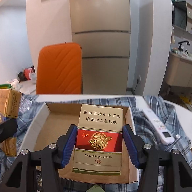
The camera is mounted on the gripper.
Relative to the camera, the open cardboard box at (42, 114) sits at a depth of twenty-five centimetres.
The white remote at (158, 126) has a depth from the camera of twenty-one centimetres.
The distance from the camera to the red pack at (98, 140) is eleven centimetres.
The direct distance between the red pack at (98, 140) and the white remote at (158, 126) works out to eighteen centimetres.
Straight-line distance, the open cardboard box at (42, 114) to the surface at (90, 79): eighty-one centimetres.
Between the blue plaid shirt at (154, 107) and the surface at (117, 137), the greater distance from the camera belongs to the blue plaid shirt at (154, 107).
